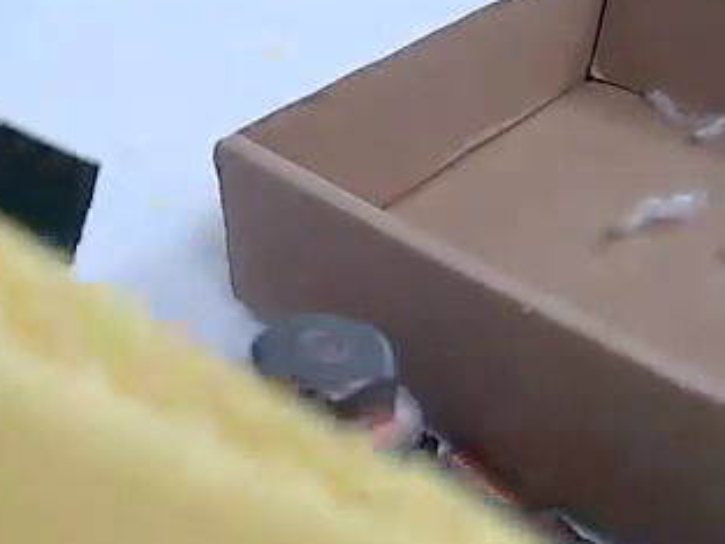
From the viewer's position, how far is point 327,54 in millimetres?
359

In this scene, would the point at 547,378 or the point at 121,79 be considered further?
the point at 121,79

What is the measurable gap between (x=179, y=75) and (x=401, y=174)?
0.116 meters

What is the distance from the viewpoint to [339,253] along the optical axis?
0.205 meters

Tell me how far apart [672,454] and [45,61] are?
264mm

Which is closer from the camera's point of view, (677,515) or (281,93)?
(677,515)

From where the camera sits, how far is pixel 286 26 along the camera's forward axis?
37.7 centimetres

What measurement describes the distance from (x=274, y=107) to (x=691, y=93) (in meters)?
0.125

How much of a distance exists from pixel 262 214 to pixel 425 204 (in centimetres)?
6.3

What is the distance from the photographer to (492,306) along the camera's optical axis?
179 mm

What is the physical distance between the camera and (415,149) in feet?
0.870

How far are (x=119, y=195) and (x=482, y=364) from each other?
14.1cm

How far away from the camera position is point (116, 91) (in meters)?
0.339

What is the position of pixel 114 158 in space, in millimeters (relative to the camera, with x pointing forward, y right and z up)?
(306, -72, 33)

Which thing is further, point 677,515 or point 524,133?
point 524,133

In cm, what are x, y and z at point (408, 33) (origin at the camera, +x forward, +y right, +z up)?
(37.3, 1.6, 8.4)

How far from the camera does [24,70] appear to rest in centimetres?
35.0

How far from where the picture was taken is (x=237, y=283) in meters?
0.238

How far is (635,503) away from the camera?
0.178m

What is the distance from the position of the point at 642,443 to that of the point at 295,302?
83mm

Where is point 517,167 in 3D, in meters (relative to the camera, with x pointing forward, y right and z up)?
(0.282, 0.042, 0.028)
